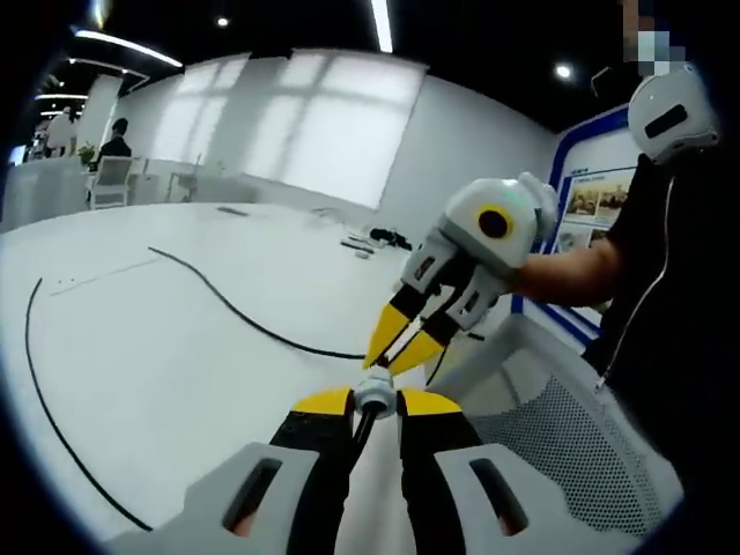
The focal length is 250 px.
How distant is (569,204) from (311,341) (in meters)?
2.410

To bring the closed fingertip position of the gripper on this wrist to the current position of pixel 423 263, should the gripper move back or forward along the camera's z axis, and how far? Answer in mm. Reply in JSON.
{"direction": "forward", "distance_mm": 76}

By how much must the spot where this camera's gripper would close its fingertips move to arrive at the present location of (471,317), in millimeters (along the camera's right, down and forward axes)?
(71, -29, 59)

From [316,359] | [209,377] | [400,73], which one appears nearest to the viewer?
[209,377]

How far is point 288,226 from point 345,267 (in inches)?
21.14

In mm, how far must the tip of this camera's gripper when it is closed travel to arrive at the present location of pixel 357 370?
215

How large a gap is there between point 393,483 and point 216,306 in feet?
1.127

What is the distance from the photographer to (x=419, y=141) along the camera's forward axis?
2242 millimetres

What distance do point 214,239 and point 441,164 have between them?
231.0 centimetres

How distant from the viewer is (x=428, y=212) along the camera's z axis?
2417mm

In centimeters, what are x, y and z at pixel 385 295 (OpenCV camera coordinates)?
(3.2, 4.3, 64.9)

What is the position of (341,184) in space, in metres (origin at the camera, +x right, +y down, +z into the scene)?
(-0.339, -1.004, 2.441)

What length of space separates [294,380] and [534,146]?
3.112m

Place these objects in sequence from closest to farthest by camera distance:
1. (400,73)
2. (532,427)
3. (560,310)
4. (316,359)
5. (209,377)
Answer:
1. (532,427)
2. (209,377)
3. (316,359)
4. (560,310)
5. (400,73)

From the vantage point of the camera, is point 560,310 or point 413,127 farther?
point 413,127

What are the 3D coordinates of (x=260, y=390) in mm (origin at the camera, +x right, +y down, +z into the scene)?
(-122, 120, 224)

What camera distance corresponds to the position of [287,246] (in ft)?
2.540

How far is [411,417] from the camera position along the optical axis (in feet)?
0.265

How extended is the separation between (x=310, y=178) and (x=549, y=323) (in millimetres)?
2749

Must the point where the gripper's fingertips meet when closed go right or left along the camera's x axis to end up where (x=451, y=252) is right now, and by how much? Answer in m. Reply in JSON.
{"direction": "right", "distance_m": 0.062}

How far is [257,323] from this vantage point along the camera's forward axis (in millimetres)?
336

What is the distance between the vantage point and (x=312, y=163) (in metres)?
2.411

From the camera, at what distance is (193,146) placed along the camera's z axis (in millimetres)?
2454

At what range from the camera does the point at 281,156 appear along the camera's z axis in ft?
7.933

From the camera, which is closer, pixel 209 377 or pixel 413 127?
pixel 209 377

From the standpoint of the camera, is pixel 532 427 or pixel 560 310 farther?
pixel 560 310

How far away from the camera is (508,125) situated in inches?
80.36
